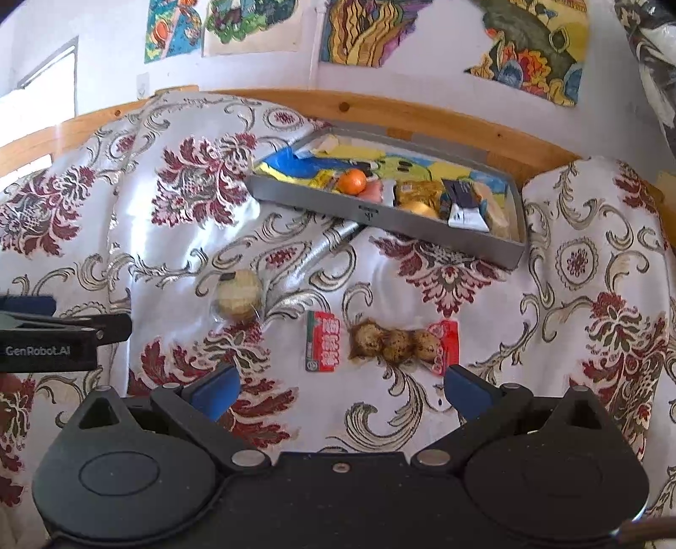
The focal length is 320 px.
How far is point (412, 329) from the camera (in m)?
0.29
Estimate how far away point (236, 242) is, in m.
0.38
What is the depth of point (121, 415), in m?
0.06
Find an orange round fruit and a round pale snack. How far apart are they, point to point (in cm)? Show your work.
Orange round fruit: pixel (353, 182), depth ~ 37.5 cm
Round pale snack: pixel (240, 288), depth ~ 29.3 cm
Offset across the image ~ 17.3 cm
Depth offset = 37.5 - 29.3 = 8.2 cm
Distance = sqrt(offset across the image**2 + depth offset**2) = sqrt(17.3**2 + 8.2**2) = 19.1 cm
